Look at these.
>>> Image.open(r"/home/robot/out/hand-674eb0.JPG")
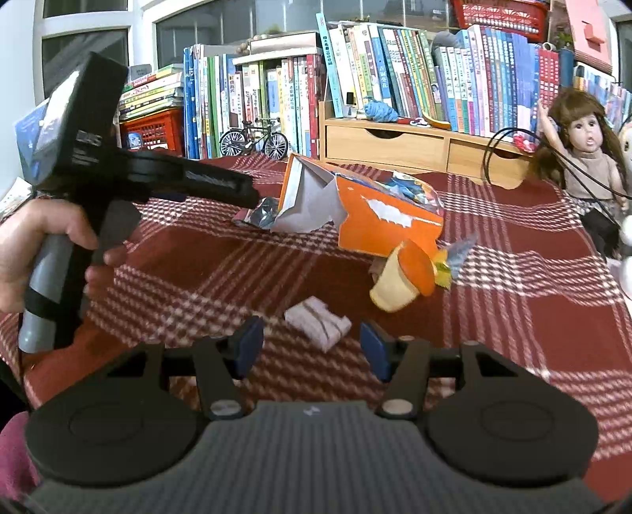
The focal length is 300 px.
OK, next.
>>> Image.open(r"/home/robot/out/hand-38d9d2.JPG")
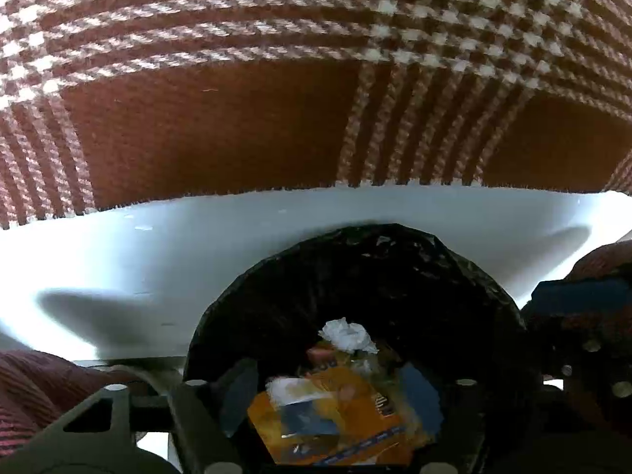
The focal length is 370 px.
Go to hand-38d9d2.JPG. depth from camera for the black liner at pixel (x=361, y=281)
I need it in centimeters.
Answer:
33.7
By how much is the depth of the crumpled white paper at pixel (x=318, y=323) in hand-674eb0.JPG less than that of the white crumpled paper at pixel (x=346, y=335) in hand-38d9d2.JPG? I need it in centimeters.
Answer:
17.0
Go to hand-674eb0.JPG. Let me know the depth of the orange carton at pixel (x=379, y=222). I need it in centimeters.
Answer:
22.1
